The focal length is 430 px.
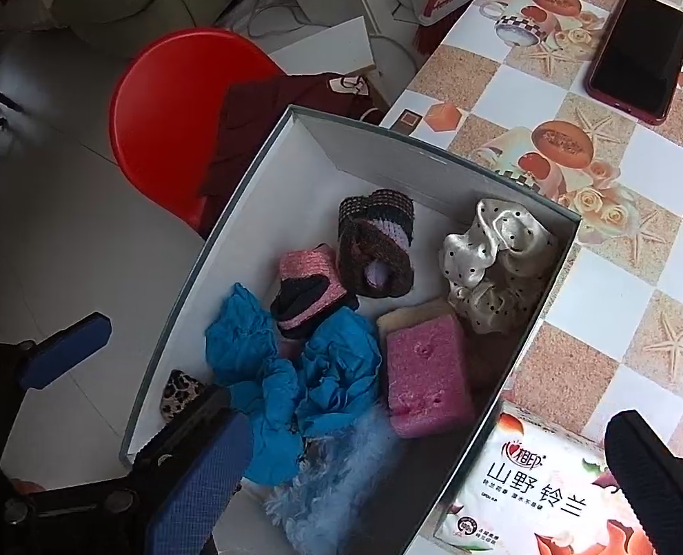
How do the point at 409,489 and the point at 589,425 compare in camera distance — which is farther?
the point at 409,489

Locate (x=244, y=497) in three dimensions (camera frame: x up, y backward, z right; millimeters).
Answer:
(-180, -317, -89)

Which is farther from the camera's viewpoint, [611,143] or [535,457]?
[611,143]

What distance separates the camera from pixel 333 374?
0.883 ft

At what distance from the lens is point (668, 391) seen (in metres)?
0.232

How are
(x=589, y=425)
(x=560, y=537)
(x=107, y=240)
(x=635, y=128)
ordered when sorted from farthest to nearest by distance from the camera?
1. (x=107, y=240)
2. (x=635, y=128)
3. (x=589, y=425)
4. (x=560, y=537)

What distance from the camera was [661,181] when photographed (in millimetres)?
261

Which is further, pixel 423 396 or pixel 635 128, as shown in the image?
pixel 635 128

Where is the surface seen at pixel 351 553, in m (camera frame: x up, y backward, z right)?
(-0.199, -0.262, -0.002)

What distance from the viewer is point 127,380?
3.886ft

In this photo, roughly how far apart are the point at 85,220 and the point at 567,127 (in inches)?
63.89

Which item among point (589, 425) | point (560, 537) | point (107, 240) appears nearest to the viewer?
point (560, 537)

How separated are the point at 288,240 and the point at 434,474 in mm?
218

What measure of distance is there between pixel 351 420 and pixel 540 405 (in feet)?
0.443

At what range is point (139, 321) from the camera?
3.928 ft

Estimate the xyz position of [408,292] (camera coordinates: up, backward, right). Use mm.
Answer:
(-11, -295, 47)

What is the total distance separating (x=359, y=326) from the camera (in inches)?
10.88

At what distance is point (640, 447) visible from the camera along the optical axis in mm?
76

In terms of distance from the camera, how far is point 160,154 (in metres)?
0.662

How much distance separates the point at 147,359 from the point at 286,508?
103.3cm

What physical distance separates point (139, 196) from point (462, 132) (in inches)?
49.52

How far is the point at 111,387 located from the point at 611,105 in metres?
1.439

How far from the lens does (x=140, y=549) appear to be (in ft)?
0.209
